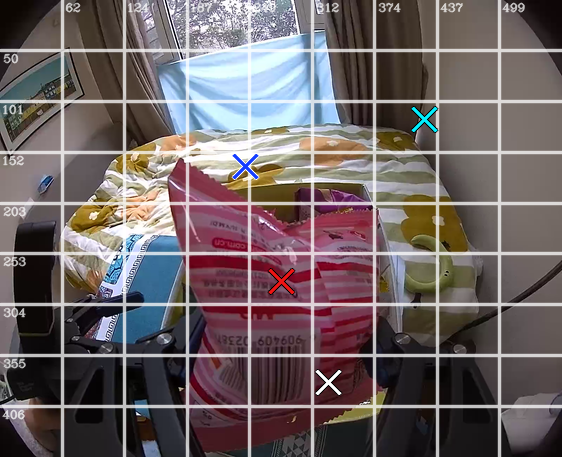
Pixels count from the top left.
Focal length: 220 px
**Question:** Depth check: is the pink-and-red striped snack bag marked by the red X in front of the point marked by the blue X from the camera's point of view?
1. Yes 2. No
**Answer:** 1.

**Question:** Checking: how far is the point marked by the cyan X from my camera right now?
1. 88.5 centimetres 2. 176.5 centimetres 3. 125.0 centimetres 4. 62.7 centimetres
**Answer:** 1.

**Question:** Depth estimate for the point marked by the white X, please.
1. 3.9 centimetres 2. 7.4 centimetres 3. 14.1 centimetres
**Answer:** 2.

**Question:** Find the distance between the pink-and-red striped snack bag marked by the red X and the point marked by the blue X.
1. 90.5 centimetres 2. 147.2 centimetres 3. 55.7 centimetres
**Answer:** 1.

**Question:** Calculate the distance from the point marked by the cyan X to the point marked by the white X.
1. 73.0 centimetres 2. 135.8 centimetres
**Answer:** 2.

